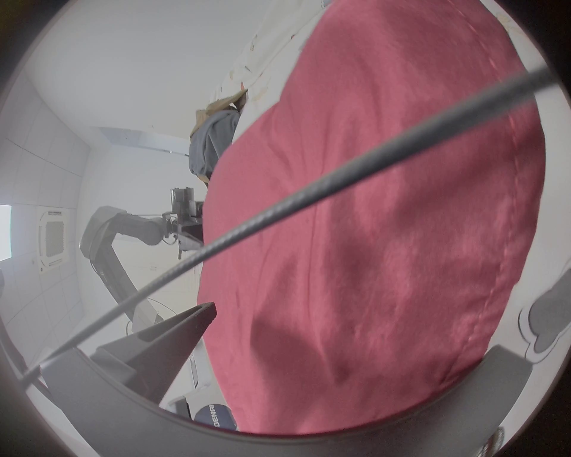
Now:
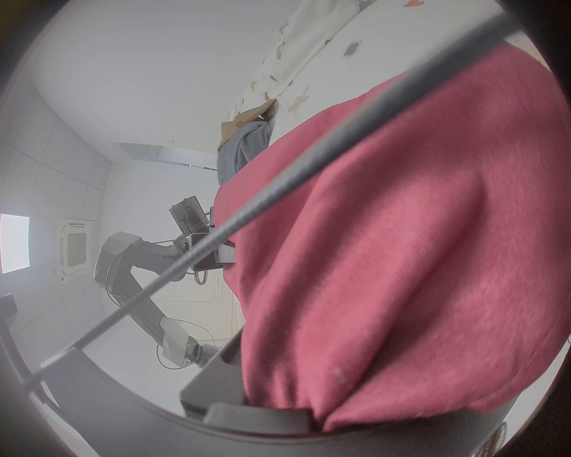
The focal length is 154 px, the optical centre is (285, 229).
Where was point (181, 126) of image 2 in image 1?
[161, 112]
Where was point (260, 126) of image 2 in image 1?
[228, 115]
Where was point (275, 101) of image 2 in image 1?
[246, 91]
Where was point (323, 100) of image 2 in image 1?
[275, 91]
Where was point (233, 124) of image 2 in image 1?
[204, 112]
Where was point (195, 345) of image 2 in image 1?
[161, 322]
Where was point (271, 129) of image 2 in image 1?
[238, 118]
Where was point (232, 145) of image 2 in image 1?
[201, 132]
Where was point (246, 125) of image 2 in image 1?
[216, 113]
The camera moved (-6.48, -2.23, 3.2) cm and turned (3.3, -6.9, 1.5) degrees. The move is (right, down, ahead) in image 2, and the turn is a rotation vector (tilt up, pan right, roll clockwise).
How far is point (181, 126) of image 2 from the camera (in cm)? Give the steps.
In image 1: (161, 112)
Lens distortion: too large to triangulate
Estimated depth: about 126.5 cm
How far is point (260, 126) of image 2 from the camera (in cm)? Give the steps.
In image 1: (228, 115)
Lens distortion: too large to triangulate
Estimated depth: about 45.6 cm
